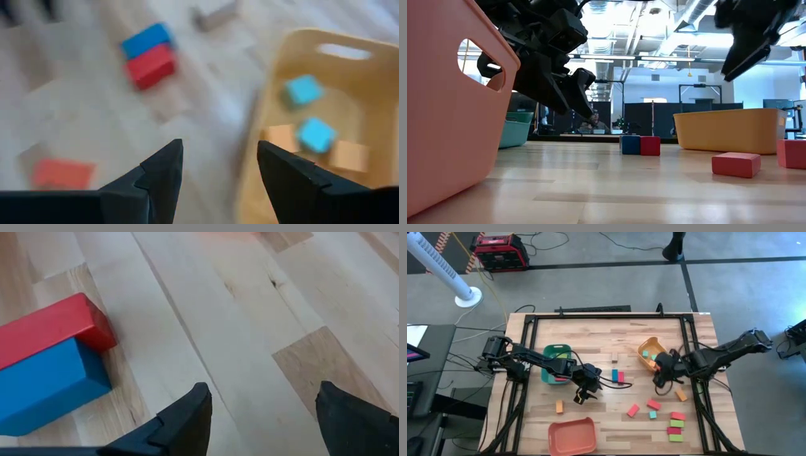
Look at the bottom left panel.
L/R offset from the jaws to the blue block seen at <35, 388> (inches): left: 4.8
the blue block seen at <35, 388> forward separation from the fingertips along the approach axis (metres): 0.028
